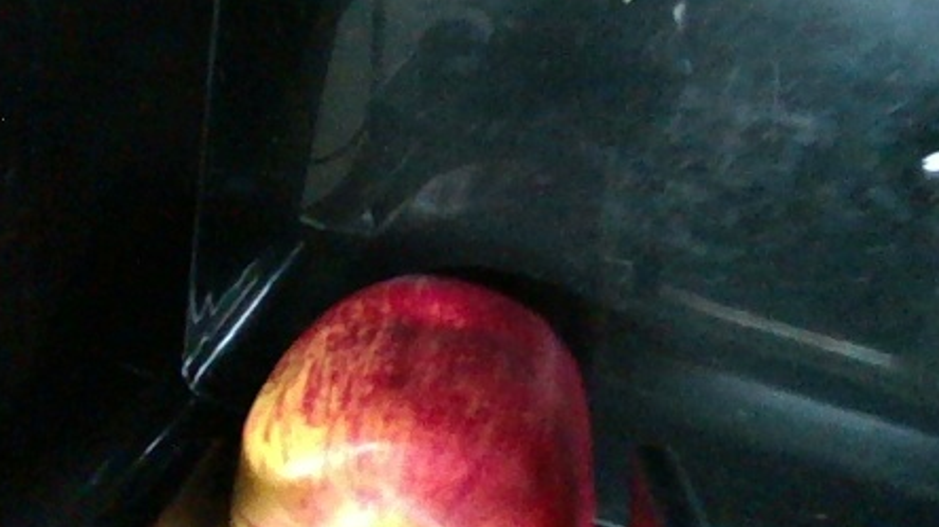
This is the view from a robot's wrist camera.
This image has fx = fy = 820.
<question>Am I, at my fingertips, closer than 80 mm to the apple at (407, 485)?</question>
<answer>Yes</answer>
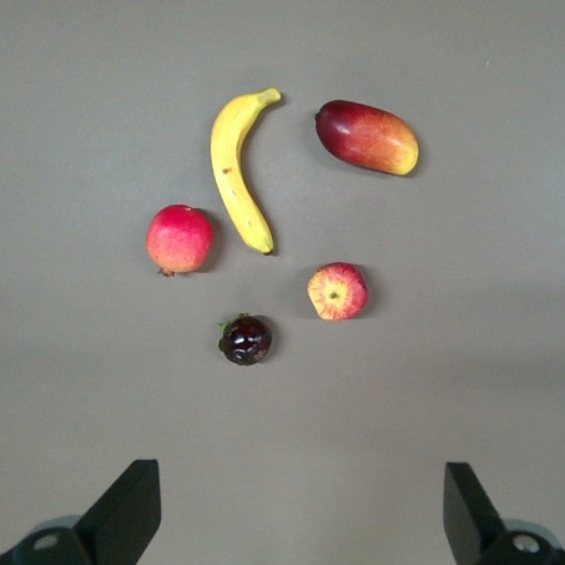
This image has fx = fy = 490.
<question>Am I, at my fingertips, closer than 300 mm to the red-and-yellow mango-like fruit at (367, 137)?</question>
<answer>No</answer>
